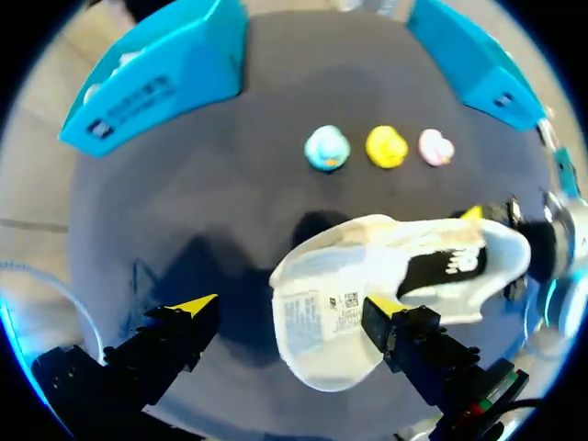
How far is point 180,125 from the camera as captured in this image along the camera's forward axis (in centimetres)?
23.8

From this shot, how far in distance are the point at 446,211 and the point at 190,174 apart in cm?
35.0

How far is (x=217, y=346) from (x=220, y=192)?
0.674 ft

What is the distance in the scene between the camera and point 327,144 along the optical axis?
18.1cm

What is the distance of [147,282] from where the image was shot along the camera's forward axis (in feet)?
0.736

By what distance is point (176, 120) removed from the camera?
240 mm

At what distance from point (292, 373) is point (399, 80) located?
0.472 metres

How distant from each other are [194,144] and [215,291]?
0.659 ft

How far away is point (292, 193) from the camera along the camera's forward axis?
0.219m

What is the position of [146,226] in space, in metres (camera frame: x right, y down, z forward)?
(-0.217, 0.002, 0.230)

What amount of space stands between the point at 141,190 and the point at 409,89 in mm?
463

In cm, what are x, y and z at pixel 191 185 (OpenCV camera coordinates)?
(-13.3, -5.2, 22.8)

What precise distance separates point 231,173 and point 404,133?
23.8 centimetres

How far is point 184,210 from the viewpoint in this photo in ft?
0.744

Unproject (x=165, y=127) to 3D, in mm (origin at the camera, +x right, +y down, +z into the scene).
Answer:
(-209, -161, 241)

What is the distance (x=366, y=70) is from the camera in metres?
0.224

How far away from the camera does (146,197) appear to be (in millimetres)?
234

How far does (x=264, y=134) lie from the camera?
0.226 meters
